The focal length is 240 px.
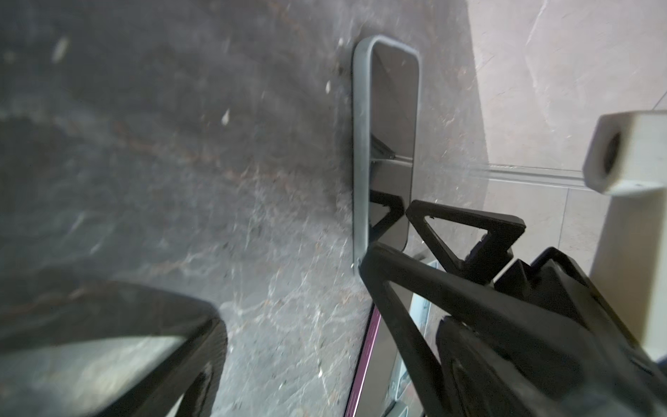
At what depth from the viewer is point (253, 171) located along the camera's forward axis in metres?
0.10

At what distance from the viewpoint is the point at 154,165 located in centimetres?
7.1

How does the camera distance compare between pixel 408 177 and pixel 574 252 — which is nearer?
pixel 408 177

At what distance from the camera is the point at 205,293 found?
0.299 feet

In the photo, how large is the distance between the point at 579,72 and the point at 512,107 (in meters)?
0.11

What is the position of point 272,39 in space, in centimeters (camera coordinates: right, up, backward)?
(-2.5, 6.3, -9.3)

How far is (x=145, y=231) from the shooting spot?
7.3 cm

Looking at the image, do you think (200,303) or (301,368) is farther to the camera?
(301,368)

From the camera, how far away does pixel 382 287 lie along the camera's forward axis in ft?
0.39

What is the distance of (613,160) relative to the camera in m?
0.11

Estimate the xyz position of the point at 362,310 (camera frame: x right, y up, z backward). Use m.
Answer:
(0.024, -0.077, -0.196)

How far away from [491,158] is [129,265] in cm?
79.3

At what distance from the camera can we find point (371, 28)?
14.1 cm

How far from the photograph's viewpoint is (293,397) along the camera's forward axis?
0.14 metres

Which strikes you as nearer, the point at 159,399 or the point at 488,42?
the point at 159,399

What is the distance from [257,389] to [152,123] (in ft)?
0.39

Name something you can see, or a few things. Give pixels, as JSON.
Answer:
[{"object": "phone", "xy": [392, 117]}]

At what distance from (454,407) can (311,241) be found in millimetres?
88
